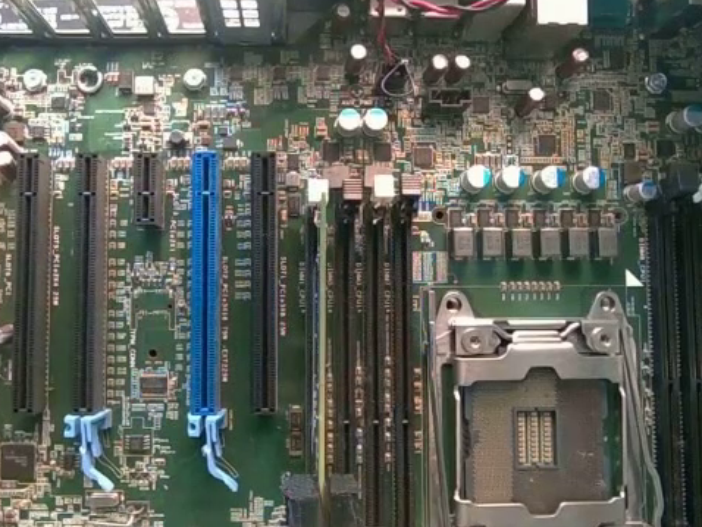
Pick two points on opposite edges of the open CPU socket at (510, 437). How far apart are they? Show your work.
Real span ≈ 7.8 cm
Edges: (429, 437), (648, 437)
Apparent span = 648 - 429 = 219 px
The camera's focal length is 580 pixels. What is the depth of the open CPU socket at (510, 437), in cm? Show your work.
Distance from the camera = focal length · real span / apparent span = 580 · 7.8 / 219 = 20.7 cm
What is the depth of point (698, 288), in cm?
20.7
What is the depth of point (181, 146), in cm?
21.0
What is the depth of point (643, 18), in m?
0.213
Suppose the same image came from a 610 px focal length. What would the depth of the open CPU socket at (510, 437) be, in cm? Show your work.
Distance from the camera = focal length · real span / apparent span = 610 · 7.8 / 219 = 21.7 cm
